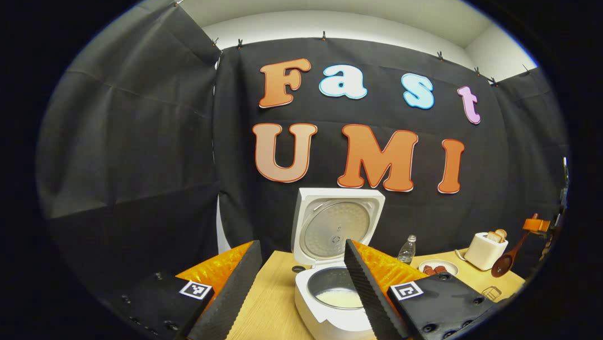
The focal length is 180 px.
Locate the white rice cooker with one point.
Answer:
(334, 315)

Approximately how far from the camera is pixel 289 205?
0.814m

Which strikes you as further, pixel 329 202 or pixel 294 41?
pixel 294 41

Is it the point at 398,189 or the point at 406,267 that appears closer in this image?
the point at 406,267

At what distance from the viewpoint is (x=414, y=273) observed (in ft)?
0.243

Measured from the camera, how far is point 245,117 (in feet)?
2.787

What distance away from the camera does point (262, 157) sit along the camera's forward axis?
827 millimetres

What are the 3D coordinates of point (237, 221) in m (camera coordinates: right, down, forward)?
(-0.351, 0.320, 0.898)

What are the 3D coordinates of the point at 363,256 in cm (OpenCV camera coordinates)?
(4.5, 7.2, 11.1)

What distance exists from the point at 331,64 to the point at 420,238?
1.077 meters

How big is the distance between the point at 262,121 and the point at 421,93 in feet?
2.668

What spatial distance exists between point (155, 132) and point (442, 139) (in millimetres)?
1195

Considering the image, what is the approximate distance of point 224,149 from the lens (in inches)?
33.68

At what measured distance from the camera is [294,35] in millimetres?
796

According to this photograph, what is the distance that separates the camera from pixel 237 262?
10.4 cm

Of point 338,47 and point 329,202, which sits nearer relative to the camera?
point 329,202

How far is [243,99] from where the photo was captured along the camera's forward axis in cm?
84.0

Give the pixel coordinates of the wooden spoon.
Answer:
[503,261]

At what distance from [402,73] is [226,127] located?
96.6 cm
